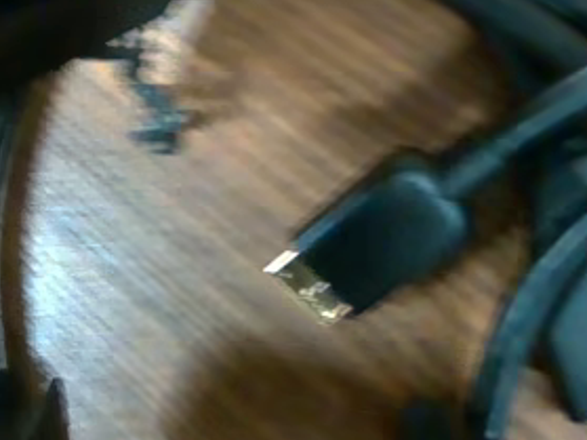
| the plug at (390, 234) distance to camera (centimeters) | 9 |
